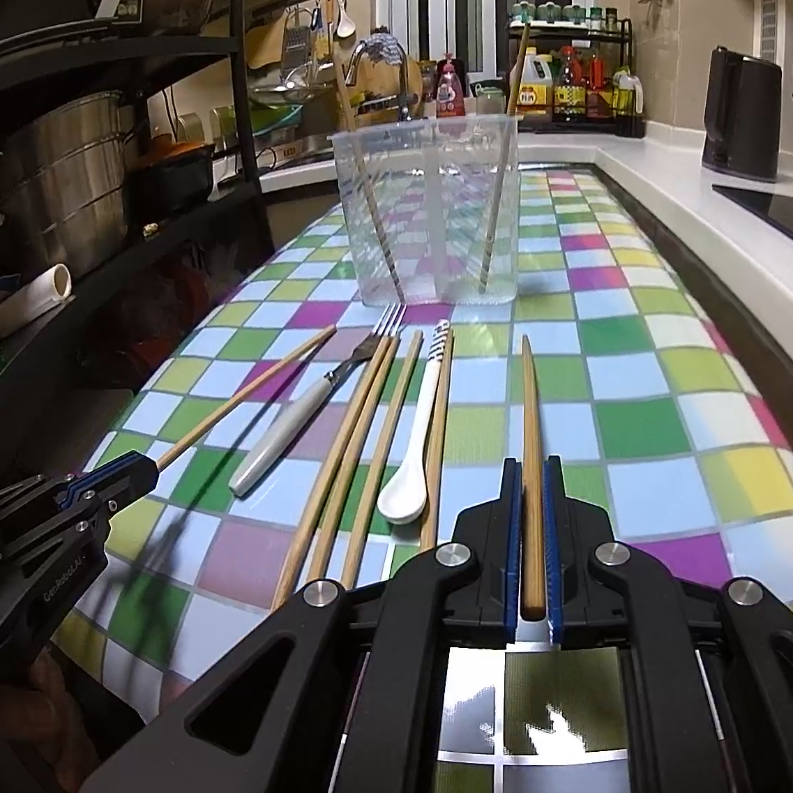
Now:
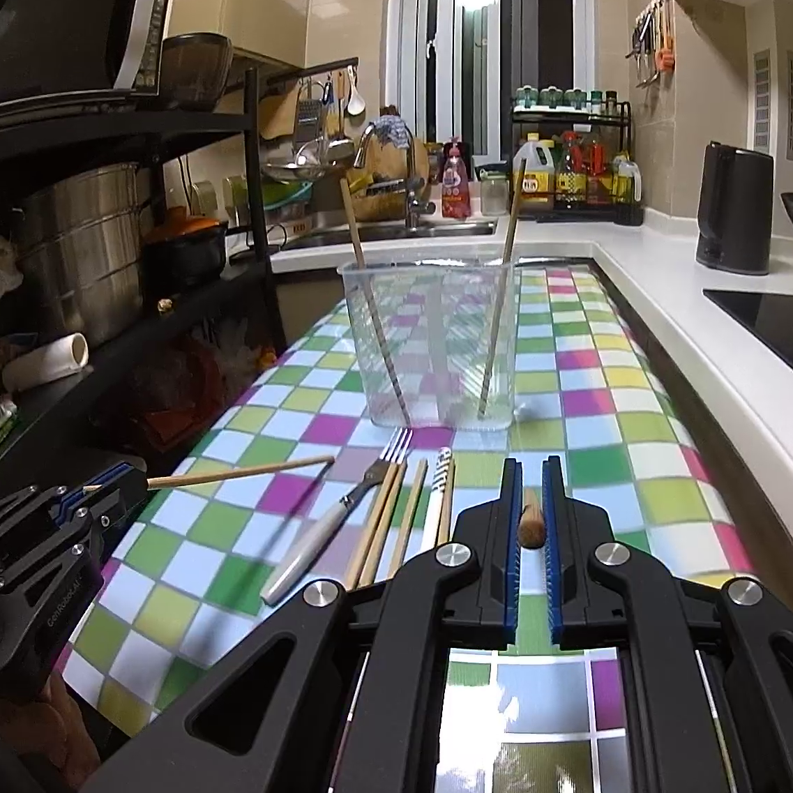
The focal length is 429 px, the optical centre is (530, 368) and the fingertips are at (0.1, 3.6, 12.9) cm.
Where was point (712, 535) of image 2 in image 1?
[741, 405]
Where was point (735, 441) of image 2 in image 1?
[759, 313]
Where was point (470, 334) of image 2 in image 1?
[469, 224]
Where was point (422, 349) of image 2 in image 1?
[419, 238]
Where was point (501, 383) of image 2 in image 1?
[504, 263]
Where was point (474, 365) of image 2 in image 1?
[474, 249]
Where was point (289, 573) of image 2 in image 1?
[263, 456]
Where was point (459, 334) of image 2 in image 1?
[457, 224]
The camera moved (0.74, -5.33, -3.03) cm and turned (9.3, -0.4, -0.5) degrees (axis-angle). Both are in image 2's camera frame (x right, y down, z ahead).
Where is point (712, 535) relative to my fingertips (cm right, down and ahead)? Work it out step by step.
In image 1: (741, 405)
Lens distortion: too large to triangulate
Estimated depth ≈ 26.3 cm
Right of the camera ≈ 12.7 cm
Down from the camera ≈ 11.7 cm
Offset = (right, down, depth) − fingertips = (12.7, 11.7, 26.3) − (0.1, 3.6, 12.9) = (12.6, 8.1, 13.4) cm
Between the fingers? no
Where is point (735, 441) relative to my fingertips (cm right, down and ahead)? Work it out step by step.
In image 1: (759, 313)
Lens distortion: too large to triangulate
Estimated depth ≈ 33.2 cm
Right of the camera ≈ 17.5 cm
Down from the camera ≈ 6.2 cm
Offset = (right, down, depth) − fingertips = (17.5, 6.2, 33.2) − (0.1, 3.6, 12.9) = (17.4, 2.6, 20.3) cm
Between the fingers? no
